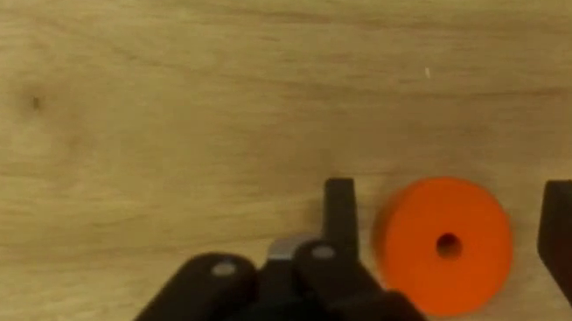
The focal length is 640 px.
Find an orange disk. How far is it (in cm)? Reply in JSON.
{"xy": [448, 271], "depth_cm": 16.9}
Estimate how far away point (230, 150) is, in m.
0.171
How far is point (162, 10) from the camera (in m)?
0.168
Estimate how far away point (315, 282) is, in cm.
11.4
